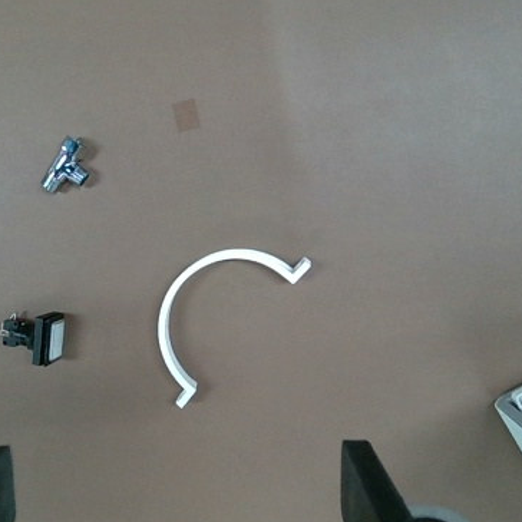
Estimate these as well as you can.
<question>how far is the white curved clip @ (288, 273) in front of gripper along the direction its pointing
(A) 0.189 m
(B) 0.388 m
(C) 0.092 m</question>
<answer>(B) 0.388 m</answer>
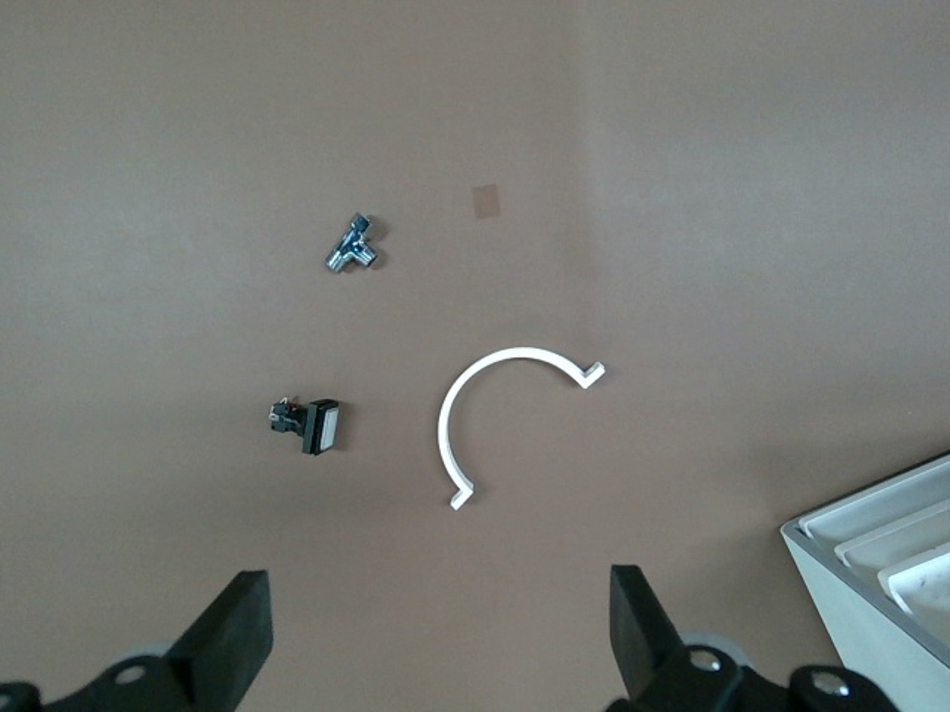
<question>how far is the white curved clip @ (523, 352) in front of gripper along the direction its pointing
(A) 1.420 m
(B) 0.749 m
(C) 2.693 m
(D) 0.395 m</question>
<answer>(D) 0.395 m</answer>
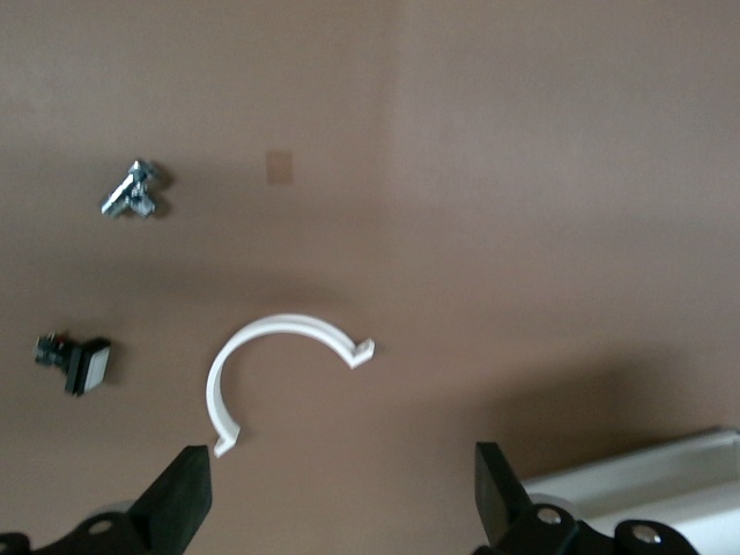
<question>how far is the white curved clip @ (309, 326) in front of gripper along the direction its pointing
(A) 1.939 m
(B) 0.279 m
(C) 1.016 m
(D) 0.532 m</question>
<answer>(B) 0.279 m</answer>
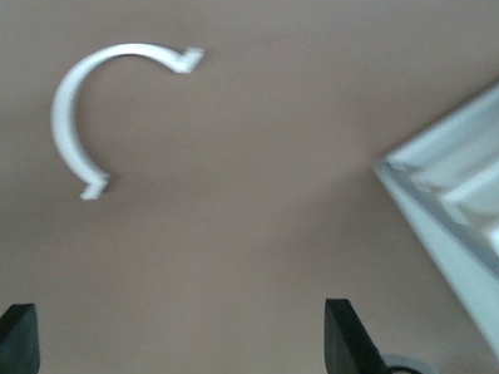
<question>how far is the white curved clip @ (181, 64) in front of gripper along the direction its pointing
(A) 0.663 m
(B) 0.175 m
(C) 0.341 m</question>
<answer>(C) 0.341 m</answer>
